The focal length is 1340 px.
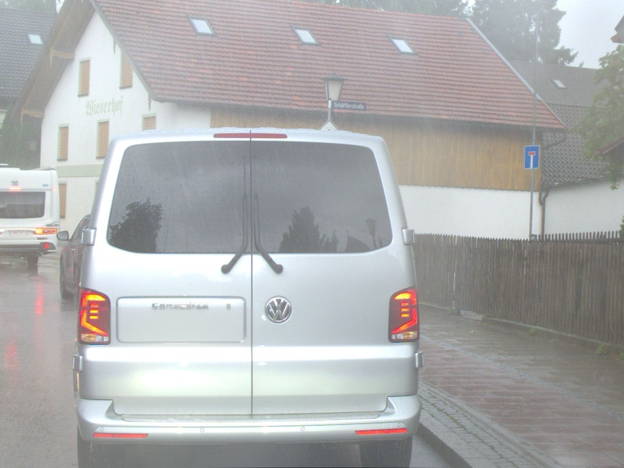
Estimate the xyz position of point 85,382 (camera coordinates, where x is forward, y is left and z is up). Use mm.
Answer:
(6598, 1116, -726)

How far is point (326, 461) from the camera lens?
659cm

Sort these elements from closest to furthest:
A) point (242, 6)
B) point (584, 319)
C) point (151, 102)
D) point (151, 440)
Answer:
point (151, 440)
point (584, 319)
point (151, 102)
point (242, 6)

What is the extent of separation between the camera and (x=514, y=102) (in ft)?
153

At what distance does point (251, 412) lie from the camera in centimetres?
662

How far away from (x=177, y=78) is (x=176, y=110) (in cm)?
116

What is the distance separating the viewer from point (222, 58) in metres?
43.4

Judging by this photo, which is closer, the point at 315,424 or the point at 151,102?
the point at 315,424

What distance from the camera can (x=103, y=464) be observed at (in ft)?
21.2

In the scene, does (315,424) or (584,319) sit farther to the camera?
(584,319)

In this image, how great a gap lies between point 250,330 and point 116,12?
126ft

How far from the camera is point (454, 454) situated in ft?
21.7

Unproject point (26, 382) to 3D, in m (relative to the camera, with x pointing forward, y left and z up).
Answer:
(6.56, 1.40, -0.72)

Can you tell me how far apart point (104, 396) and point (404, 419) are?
149 centimetres

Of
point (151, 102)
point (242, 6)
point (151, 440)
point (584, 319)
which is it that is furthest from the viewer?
point (242, 6)

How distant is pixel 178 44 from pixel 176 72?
217 centimetres

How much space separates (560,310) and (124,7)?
105 feet

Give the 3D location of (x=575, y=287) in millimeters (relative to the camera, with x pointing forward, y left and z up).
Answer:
(14643, -2888, -583)

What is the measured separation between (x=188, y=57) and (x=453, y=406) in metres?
37.0

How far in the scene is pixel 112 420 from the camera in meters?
6.47

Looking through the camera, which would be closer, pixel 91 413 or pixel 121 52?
pixel 91 413

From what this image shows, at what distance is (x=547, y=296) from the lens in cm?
1546

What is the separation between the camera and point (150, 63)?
4172cm
